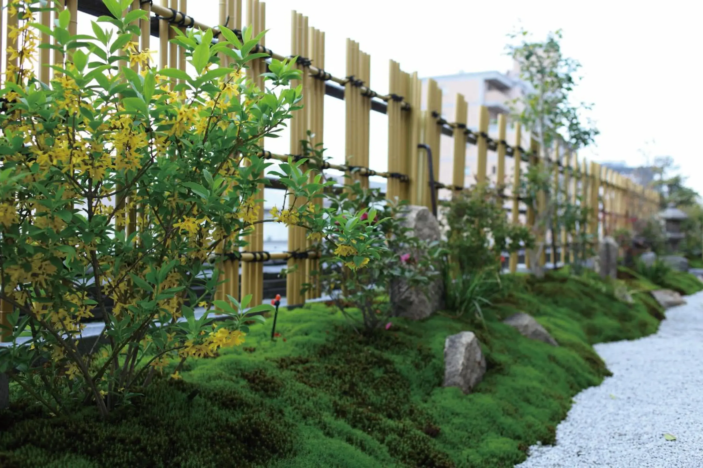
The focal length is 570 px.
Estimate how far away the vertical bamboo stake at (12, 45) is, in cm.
262.5
